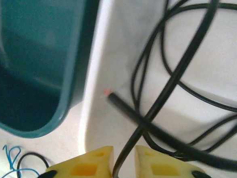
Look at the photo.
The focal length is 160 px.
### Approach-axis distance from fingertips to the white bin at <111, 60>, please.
around 2.6 cm

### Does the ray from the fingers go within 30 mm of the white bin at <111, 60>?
no

